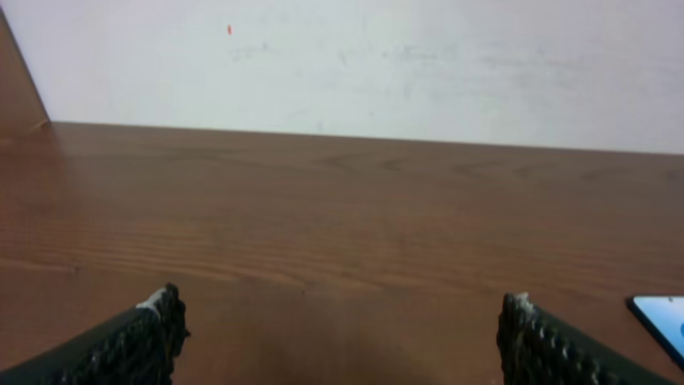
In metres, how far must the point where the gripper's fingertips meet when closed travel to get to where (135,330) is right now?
0.050

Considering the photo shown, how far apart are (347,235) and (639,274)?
300 millimetres

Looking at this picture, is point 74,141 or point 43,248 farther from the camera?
point 74,141

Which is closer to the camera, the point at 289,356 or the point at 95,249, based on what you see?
the point at 289,356

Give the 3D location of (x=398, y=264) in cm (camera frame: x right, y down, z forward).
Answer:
(5.3, 7.2, 34.9)

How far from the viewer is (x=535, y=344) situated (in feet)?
0.271

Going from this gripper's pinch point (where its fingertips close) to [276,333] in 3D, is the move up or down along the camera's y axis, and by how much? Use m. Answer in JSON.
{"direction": "down", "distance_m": 0.078}

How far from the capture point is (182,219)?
398mm

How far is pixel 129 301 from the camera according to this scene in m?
0.298

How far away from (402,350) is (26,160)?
59.0 cm

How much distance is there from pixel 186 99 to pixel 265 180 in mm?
252

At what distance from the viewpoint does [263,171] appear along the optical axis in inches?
19.77

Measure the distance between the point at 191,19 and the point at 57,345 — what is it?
0.477 m

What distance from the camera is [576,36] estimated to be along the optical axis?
525mm

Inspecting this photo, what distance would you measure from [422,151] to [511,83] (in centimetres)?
18.0

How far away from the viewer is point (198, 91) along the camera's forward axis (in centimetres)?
59.4

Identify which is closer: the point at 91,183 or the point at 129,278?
the point at 129,278

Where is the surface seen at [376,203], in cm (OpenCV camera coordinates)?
(4.0, 1.4, 44.1)

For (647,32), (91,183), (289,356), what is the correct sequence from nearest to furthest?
(289,356) → (91,183) → (647,32)

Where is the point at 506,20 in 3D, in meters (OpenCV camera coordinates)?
(0.243, -0.259, 0.519)

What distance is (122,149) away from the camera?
1.795 feet

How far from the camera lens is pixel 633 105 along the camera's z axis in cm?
57.4

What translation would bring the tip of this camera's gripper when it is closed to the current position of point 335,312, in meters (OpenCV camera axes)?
(-0.007, 0.069, 0.201)

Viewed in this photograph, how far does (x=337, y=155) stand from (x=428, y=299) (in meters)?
0.299

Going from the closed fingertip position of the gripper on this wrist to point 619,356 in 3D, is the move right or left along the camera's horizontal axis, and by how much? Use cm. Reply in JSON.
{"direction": "right", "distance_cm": 5.3}

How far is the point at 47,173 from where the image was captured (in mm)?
474

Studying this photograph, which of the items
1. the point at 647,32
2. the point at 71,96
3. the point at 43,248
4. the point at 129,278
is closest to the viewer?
the point at 129,278
